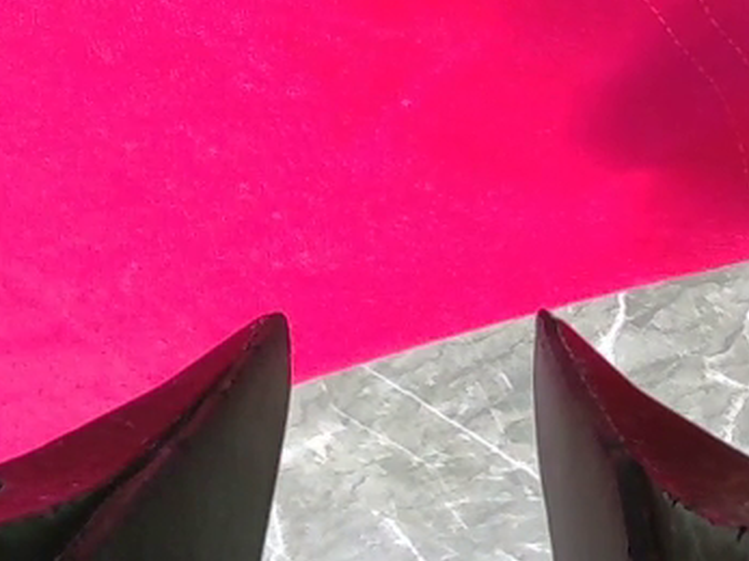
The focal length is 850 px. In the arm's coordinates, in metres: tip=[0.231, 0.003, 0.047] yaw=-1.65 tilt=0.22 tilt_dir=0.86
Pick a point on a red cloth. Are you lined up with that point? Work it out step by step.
Red cloth: at (154, 29)
Going straight down, the gripper lands at: (445, 199)
Offset right in the picture ≈ -0.054 m
Offset up in the picture ≈ 0.036 m
Picture right, in the arm's axes = (cos(yaw), sin(yaw)) = (cos(-1.65), sin(-1.65)) = (-0.079, -0.997)
Picture up, in the arm's axes = (-sin(yaw), cos(yaw)) = (0.997, -0.079)
Move = offset right * picture right + offset up * picture up = -0.054 * (-0.079, -0.997) + 0.036 * (0.997, -0.079) = (0.040, 0.051) m
Target = tip + move = (0.231, 0.003) + (0.040, 0.051) = (0.271, 0.054) m
Distance to move = sqrt(0.040^2 + 0.051^2) = 0.065 m
Lined up (within 0.02 m)? 0.065 >= 0.02, so no
